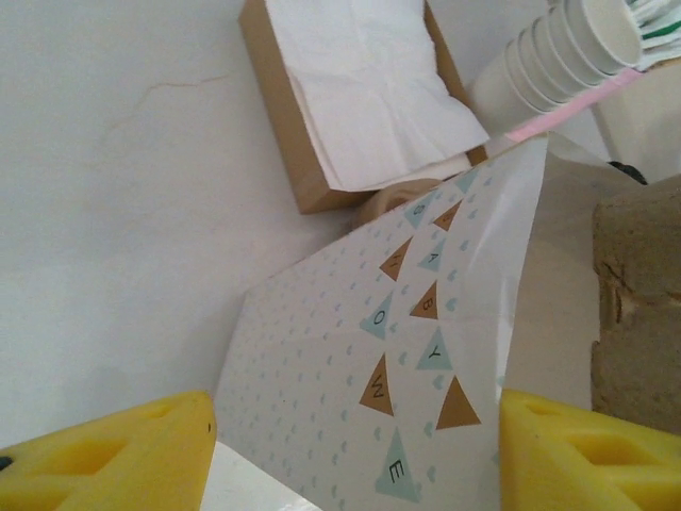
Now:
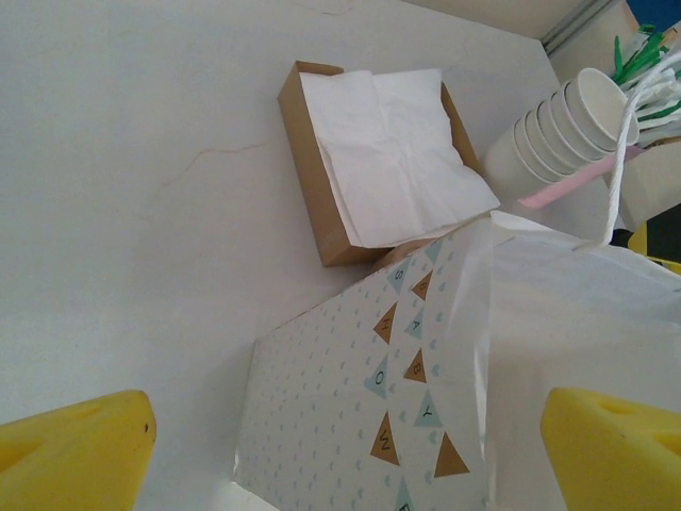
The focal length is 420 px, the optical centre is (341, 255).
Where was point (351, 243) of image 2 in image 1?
[330, 186]
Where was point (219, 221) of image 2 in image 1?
[181, 168]
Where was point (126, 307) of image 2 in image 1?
[80, 270]
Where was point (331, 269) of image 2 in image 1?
[309, 217]
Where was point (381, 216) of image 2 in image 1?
[362, 155]
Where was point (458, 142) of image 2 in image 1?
[442, 69]
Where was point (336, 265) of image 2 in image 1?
[315, 212]
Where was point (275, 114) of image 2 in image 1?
[236, 40]
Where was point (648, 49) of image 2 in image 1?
out of view
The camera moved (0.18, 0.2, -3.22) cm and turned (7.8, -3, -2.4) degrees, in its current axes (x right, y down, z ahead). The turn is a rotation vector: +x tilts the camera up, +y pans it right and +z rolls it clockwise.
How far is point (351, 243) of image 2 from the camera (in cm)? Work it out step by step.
In image 1: (330, 186)
Lens distortion: small
Corrected for the turn = (330, 186) rotated by (-7.8, 3, 2.4) degrees = (354, 244)
Parallax in x = 354 − 351 = 3 px, too small to triangulate
Depth by eye ≈ 37.4 cm
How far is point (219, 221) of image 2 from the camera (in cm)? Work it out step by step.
In image 1: (181, 168)
Lens distortion: small
Corrected for the turn = (181, 168) rotated by (-7.8, 3, 2.4) degrees = (211, 221)
Parallax in x = 211 − 219 = -8 px, too small to triangulate
Depth by eye ≈ 38.3 cm
